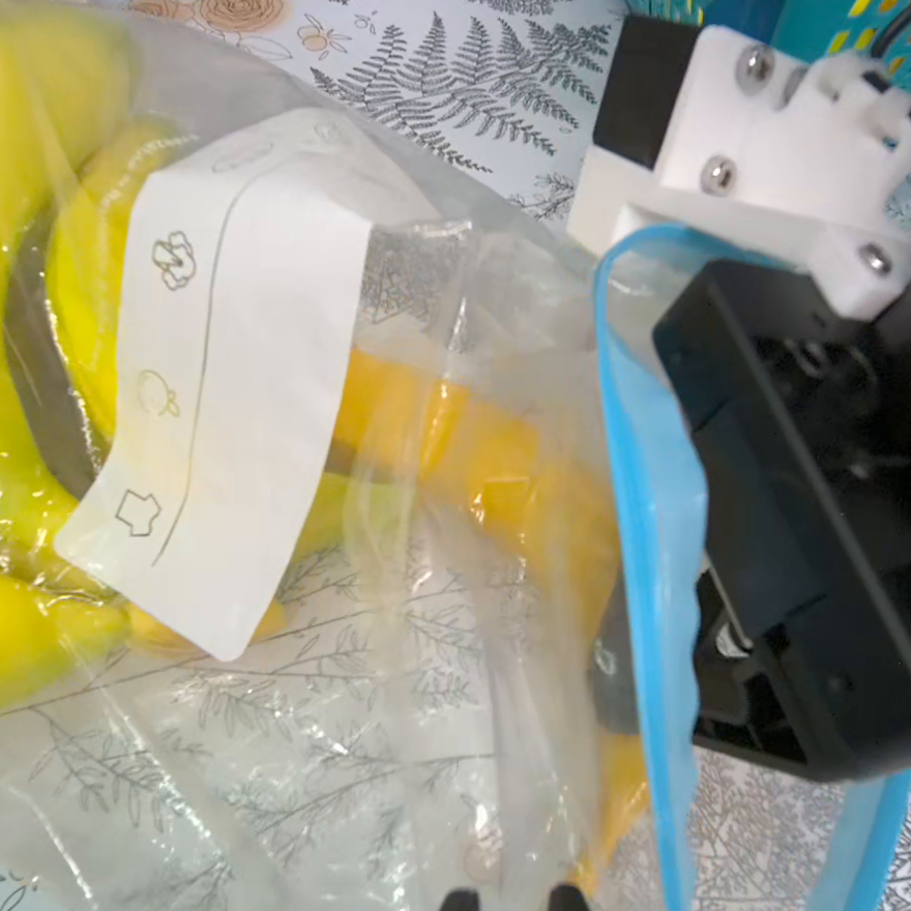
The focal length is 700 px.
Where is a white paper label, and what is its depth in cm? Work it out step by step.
Location: (230, 381)
Edge pixels: (117, 319), (338, 411)
Size in the image = sqrt((338 - 117)^2 + (411 - 319)^2) = 239 px
True size ≈ 5.0 cm
Distance = focal length * true size / size in the image = 700 * 5.0 / 239 = 14.6 cm
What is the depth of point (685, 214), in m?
0.134
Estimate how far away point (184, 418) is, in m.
0.149
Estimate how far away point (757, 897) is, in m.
0.181
